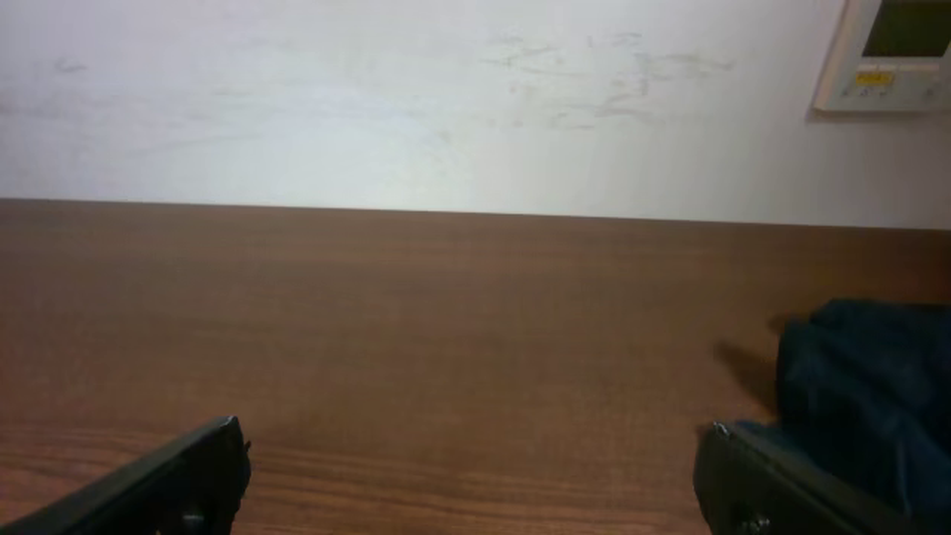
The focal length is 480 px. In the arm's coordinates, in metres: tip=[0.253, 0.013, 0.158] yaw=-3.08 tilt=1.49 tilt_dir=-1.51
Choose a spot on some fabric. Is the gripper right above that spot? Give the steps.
Fabric: pixel (864, 366)
Where the gripper would land: below the image
Gap right in the image ≈ 0.245 m
Gap up in the image ≈ 0.167 m
Image right, in the arm's axes = (cos(yaw), sin(yaw)) = (cos(-3.08), sin(-3.08)) = (-0.998, -0.062)
Image up, in the arm's axes = (-sin(yaw), cos(yaw)) = (0.062, -0.998)
Move = gap right × image right + gap up × image up = 0.245 × (-0.998, -0.062) + 0.167 × (0.062, -0.998) = (-0.234, -0.182) m
Goal = tip + move = (0.253, 0.013) + (-0.234, -0.182) = (0.019, -0.169) m
Length of the move = √((-0.234)² + (-0.182)²) = 0.296 m
Lined up (within 0.02 m)? 0.296 ≥ 0.02, so no
